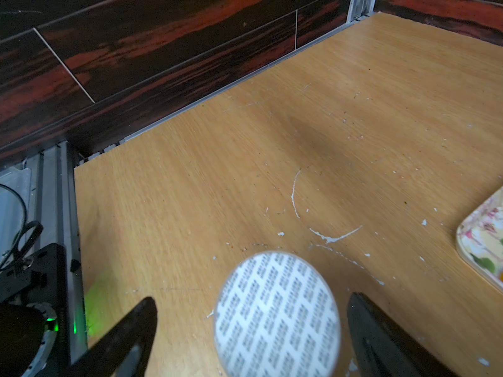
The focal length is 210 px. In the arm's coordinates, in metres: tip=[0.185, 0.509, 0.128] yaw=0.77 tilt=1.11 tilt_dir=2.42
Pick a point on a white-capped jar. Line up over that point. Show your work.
White-capped jar: at (276, 313)
Spot straight below the gripper: (249, 307)
Gap right in the image: about 0.012 m
Gap up in the image: about -0.002 m
Image right, in the arm's axes = (cos(yaw), sin(yaw)) = (cos(0.77), sin(0.77)) = (0.718, 0.696)
Image up, in the arm's axes = (-sin(yaw), cos(yaw)) = (-0.696, 0.718)
Move = gap right * image right + gap up * image up = 0.012 * (0.718, 0.696) + (-0.002) * (-0.696, 0.718) = (0.010, 0.007) m
Target = tip + move = (0.185, 0.509) + (0.010, 0.007) = (0.195, 0.516) m
Distance to move = sqrt(0.010^2 + 0.007^2) = 0.012 m
Lined up already (within 0.02 m)? 0.012 < 0.02, so yes
